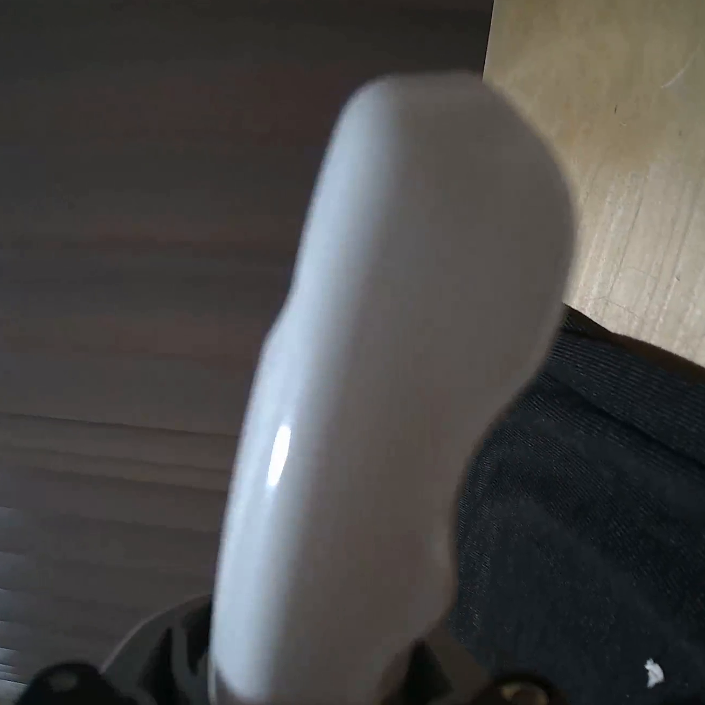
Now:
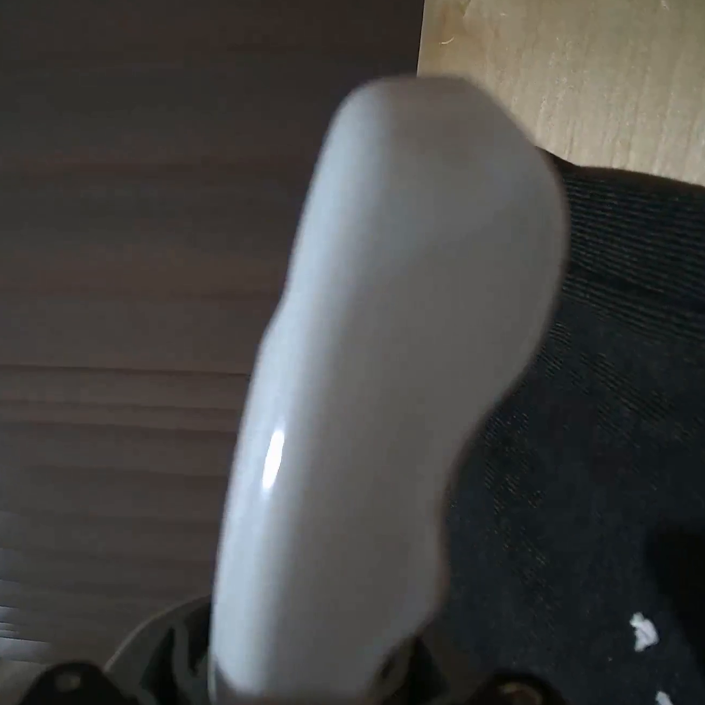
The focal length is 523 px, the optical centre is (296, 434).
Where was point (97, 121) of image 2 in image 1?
[141, 196]
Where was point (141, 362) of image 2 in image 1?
[165, 419]
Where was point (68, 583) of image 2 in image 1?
[73, 629]
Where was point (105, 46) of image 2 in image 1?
[152, 127]
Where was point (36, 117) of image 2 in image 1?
[83, 188]
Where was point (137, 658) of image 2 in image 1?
on the gripper
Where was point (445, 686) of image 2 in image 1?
on the gripper
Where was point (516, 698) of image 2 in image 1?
on the gripper
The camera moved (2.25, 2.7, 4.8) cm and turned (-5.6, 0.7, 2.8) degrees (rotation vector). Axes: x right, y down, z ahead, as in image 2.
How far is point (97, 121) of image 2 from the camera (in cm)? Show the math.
Match in image 1: (141, 196)
Lens distortion: too large to triangulate
Depth by eye: about 93.9 cm
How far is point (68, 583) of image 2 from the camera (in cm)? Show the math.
Match in image 1: (73, 629)
Lens distortion: too large to triangulate
Depth by eye: about 193.6 cm
